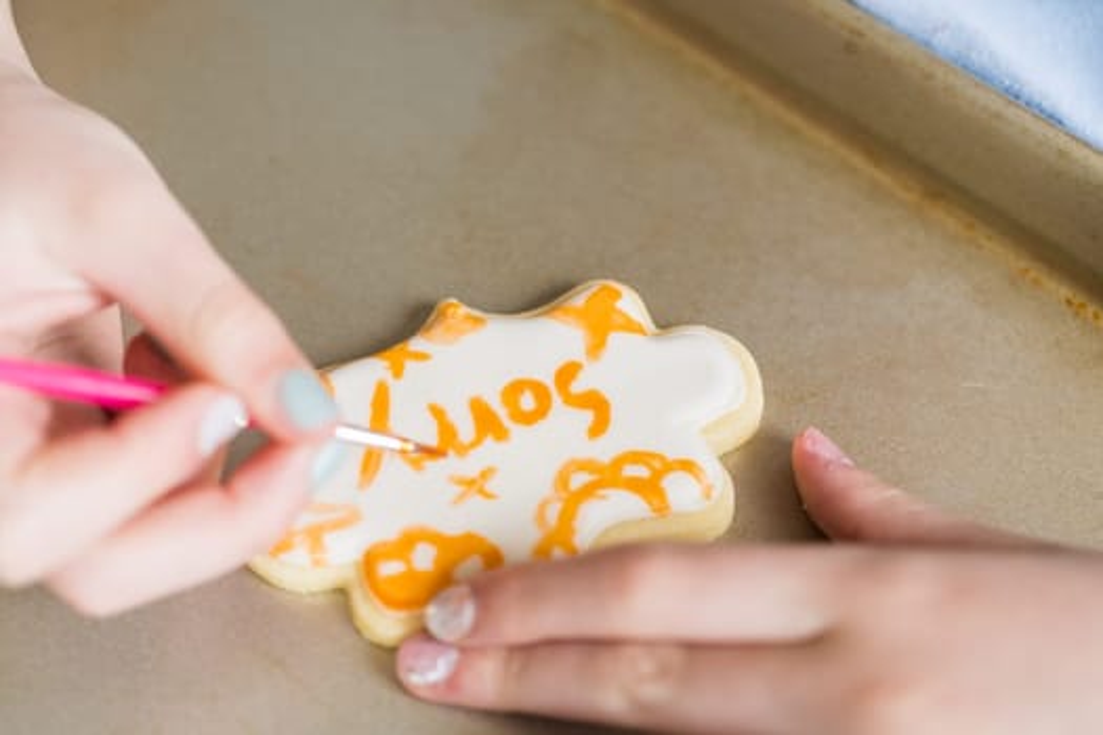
real length of the flower-shaped cookie near (522, 450) ... 90 mm
estimated depth of the flower-shaped cookie near (522, 450) ... 334 mm
